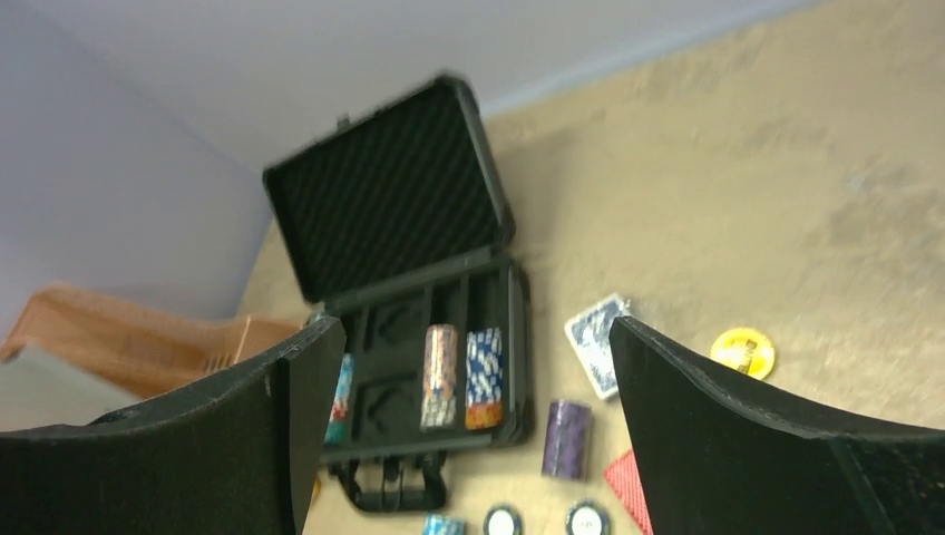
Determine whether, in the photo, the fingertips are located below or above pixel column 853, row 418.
Above.
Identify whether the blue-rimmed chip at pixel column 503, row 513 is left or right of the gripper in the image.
Right.
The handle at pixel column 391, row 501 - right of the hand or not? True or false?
False.
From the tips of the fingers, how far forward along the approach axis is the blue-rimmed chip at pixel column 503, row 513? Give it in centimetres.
3.0cm.
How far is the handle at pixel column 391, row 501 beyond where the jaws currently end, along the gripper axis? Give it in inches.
2.1in.
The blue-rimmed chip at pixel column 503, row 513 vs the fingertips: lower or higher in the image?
Lower.
